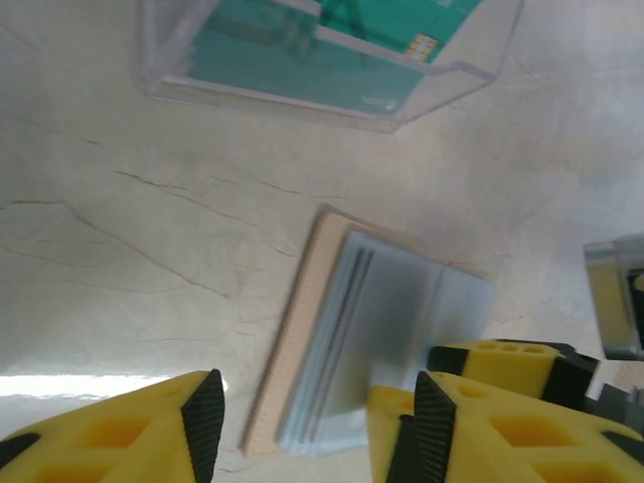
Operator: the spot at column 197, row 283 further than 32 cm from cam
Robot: No.
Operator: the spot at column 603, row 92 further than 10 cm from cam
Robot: Yes.
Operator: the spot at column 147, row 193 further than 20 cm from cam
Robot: No.
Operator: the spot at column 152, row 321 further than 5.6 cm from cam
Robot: Yes.
